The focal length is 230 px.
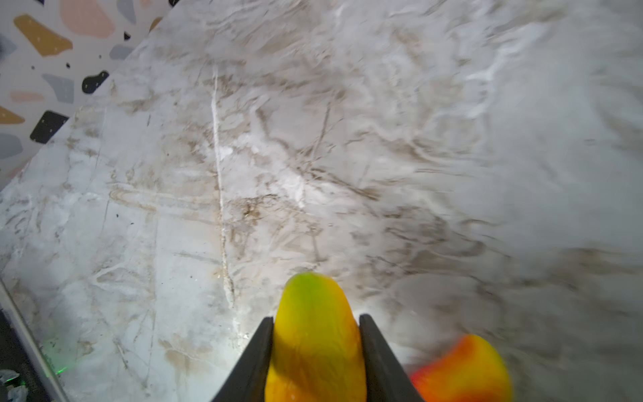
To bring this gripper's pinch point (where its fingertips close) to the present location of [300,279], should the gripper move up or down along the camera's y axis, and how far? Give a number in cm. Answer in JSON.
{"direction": "up", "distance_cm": 1.8}

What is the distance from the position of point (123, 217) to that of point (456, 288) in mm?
367

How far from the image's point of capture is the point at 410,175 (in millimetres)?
229

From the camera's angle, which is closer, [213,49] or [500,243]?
[500,243]

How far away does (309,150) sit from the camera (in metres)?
0.256

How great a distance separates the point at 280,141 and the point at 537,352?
29.1 cm

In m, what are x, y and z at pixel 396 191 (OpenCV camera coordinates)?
(0.081, -0.007, 0.227)

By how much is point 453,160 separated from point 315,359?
225mm

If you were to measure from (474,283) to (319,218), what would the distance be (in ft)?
0.483

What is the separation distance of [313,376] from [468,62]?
0.320 meters

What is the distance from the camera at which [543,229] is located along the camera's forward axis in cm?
19.7

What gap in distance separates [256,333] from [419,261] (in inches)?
6.77

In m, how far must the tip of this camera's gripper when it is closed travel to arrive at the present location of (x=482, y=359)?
0.141

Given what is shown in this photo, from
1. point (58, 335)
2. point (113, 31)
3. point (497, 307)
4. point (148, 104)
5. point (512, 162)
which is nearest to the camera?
point (497, 307)

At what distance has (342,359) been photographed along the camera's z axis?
7.0 cm

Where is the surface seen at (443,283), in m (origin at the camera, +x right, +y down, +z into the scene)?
(0.112, 0.069, 0.198)

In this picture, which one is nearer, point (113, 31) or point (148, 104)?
point (148, 104)

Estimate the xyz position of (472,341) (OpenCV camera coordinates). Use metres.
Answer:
(0.117, 0.100, 0.168)

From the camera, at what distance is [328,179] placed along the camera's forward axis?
243 mm

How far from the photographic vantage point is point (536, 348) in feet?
0.575

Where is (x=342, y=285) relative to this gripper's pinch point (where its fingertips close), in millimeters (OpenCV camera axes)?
(25, 25, 117)

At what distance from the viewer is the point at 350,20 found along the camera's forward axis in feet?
0.982

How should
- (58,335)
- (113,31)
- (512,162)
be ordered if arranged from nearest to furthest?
(512,162), (58,335), (113,31)

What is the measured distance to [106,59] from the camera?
392 mm

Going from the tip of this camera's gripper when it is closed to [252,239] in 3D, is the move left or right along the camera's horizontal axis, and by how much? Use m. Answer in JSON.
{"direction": "left", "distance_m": 0.067}

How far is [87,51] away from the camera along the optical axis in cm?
36.9
